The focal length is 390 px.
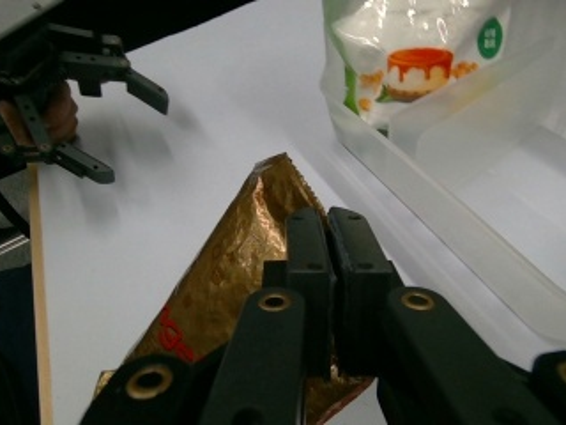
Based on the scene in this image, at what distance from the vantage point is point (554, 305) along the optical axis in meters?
0.16

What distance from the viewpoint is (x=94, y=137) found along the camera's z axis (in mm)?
383

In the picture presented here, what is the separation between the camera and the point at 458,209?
188 millimetres

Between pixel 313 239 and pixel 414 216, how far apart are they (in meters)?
0.17

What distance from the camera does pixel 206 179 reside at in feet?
1.03

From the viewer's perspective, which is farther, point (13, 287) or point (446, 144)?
point (13, 287)

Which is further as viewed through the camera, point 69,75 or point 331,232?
point 69,75

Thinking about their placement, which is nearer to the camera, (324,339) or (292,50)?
(324,339)

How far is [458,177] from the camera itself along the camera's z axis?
25.0cm

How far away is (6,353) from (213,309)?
31.3 cm

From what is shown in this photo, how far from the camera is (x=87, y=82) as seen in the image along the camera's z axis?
0.31m

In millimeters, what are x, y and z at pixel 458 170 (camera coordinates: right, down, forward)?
(114, -27, 246)

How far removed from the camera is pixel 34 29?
28.1 centimetres

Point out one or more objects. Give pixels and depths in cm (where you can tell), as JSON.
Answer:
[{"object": "gold bag", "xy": [227, 266], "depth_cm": 12.4}, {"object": "pouch", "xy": [413, 61], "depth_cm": 23.5}, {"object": "clear bin", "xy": [538, 177]}]

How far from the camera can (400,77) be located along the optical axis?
240 mm

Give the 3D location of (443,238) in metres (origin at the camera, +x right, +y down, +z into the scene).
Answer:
(0.095, 0.015, 0.226)

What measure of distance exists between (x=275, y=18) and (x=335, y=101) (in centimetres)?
25.9
